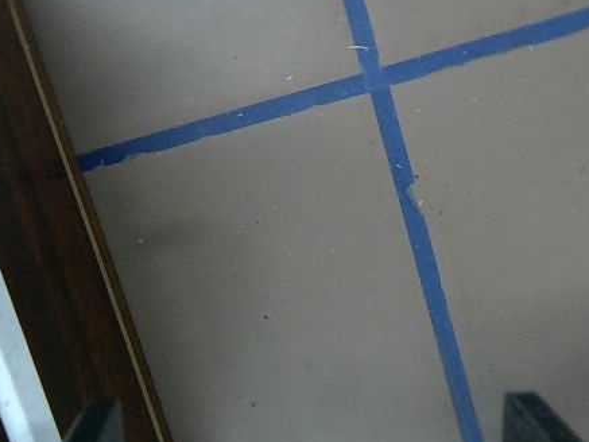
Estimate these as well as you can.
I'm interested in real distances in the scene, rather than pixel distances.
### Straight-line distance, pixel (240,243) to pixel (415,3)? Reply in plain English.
Somewhere around 148 millimeters.

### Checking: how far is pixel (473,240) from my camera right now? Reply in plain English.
Its depth is about 317 millimeters.

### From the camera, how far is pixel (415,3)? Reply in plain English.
Roughly 292 millimeters.

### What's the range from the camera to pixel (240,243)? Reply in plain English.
I'd say 329 millimeters.

